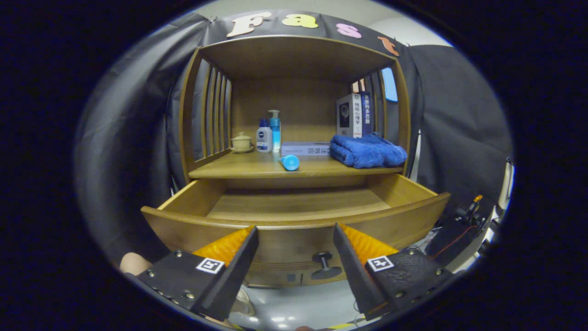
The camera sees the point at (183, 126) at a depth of 244 mm.
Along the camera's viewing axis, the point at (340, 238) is 121 mm out.
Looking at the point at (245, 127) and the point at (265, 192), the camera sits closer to the point at (265, 192).
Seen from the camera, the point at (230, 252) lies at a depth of 88 mm.
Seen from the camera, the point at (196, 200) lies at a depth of 271 mm.
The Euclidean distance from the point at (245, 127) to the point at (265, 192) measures 342 mm.
